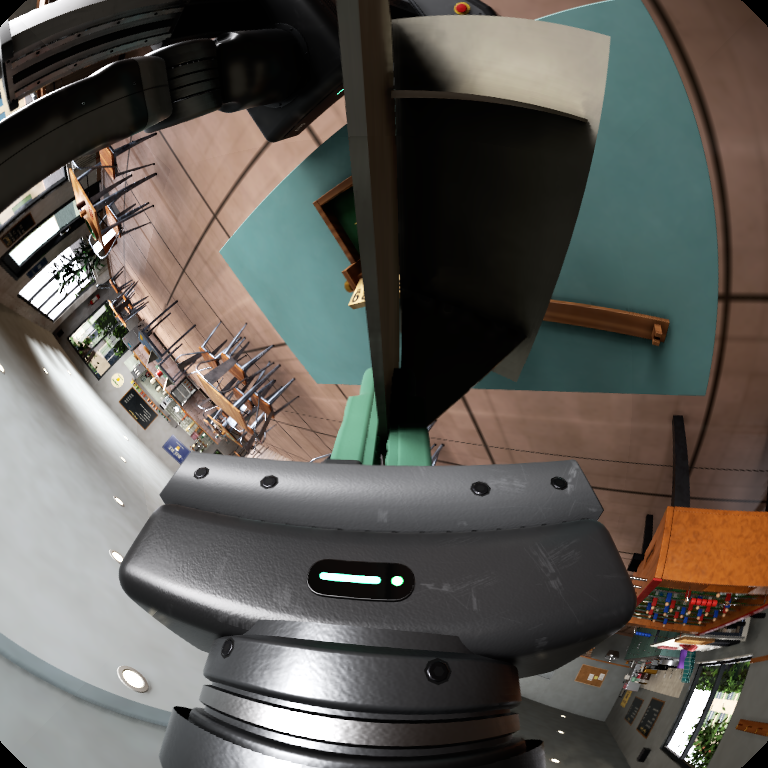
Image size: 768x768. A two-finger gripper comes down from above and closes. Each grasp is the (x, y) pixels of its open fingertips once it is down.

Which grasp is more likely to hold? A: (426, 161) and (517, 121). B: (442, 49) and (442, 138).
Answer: B

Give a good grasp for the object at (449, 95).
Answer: [[443, 121], [456, 70]]

